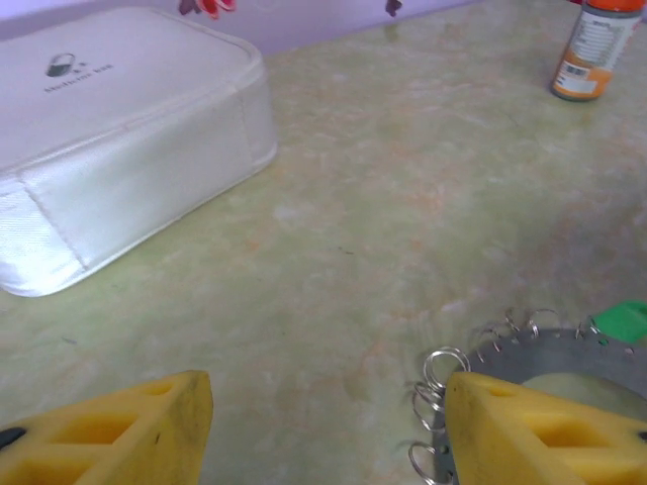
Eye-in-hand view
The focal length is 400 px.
What is the white box near (x=135, y=113)'s position relative to the fingertips, in the tool frame? Use cm. Return JSON. Use signs: + is right and down and forward.
Answer:
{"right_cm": -13.2, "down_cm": -1.8, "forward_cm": 20.4}
